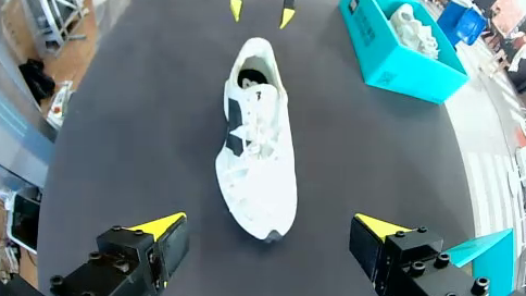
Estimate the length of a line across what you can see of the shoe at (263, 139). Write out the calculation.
Real size ≈ 9.2 cm
Opposite edges: (224, 142), (291, 137)
Size in pixels = √((291 - 224)² + (142 - 137)²) = 67 px
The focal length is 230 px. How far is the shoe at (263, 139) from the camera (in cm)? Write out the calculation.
Depth = focal length · real size / size in pixels = 230 · 9.2 / 67 = 31.6 cm
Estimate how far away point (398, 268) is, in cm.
6.1
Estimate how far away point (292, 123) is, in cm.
41.1
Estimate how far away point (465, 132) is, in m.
0.639
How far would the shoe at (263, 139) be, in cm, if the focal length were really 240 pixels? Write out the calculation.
Depth = focal length · real size / size in pixels = 240 · 9.2 / 67 = 33.0 cm
